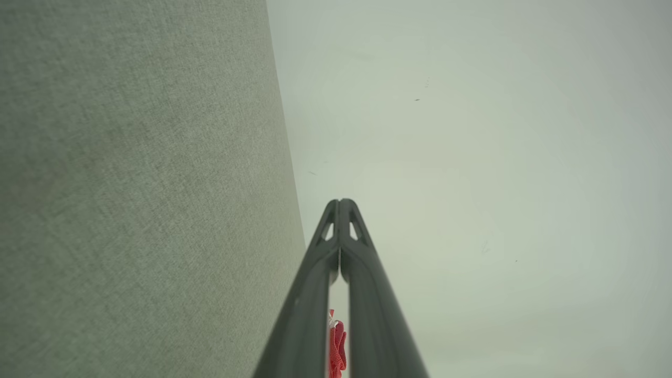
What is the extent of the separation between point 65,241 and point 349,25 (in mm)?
482

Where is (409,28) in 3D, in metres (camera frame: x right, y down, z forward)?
(0.125, -0.300, 0.432)

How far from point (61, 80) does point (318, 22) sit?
1.411ft

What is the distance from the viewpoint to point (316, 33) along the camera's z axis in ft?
1.461

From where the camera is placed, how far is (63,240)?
0.351 ft

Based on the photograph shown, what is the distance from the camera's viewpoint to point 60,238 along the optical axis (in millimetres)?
106

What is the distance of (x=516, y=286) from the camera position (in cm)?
66.2

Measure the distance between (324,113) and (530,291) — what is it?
71.3cm

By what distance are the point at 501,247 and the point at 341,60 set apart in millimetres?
576

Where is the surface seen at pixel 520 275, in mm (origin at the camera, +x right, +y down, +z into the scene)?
(477, 198, 647)

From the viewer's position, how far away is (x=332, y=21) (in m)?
0.434

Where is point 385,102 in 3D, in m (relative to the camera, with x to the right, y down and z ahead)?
(0.093, -0.190, 0.488)

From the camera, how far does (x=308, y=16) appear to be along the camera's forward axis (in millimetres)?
435

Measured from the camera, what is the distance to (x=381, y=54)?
451 mm

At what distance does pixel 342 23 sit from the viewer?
0.434 meters

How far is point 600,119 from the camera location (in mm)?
469
